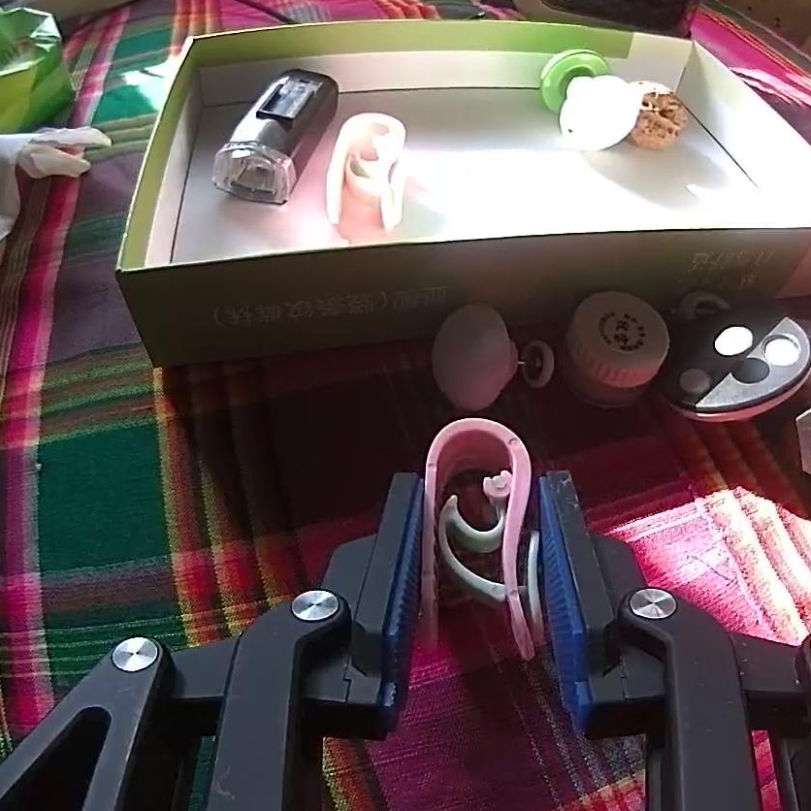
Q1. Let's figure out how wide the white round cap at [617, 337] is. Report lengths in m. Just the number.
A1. 0.027

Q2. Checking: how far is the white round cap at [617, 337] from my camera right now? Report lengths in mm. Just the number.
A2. 153

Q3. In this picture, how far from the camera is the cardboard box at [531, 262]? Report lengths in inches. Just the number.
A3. 5.8

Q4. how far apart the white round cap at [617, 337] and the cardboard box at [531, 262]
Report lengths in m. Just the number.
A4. 0.030

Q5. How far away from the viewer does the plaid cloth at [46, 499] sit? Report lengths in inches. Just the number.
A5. 4.7

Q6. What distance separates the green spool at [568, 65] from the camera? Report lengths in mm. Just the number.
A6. 233

